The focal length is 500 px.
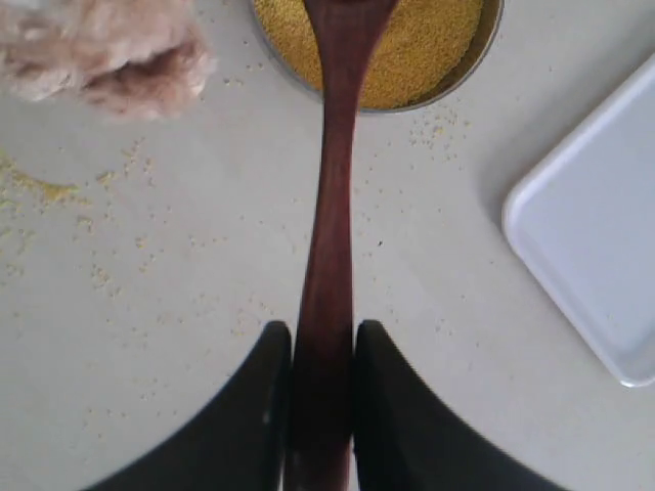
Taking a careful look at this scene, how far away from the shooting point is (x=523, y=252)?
1.182 feet

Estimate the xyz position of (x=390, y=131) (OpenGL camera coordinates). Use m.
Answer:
(0.043, 0.062, -0.338)

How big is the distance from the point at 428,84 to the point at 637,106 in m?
0.191

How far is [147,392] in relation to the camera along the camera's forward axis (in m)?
0.319

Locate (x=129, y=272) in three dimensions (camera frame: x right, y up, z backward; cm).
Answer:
(-12.0, -2.9, -30.9)

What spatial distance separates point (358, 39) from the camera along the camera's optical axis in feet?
0.408

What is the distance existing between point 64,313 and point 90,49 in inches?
6.97

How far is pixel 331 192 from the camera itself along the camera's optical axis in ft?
0.369

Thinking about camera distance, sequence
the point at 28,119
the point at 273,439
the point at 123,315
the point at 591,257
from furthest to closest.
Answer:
1. the point at 591,257
2. the point at 123,315
3. the point at 28,119
4. the point at 273,439

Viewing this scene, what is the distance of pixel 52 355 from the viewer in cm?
30.4

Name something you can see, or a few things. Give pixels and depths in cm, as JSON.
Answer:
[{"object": "millet", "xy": [430, 42], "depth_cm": 29.1}]

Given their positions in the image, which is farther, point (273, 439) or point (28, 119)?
point (28, 119)

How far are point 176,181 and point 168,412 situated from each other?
14.7 cm

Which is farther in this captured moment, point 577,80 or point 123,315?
point 577,80

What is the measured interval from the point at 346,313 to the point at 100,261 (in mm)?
243

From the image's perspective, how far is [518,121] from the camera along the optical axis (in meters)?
0.359

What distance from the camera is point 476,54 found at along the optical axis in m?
0.280

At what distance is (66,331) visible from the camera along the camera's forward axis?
304 millimetres
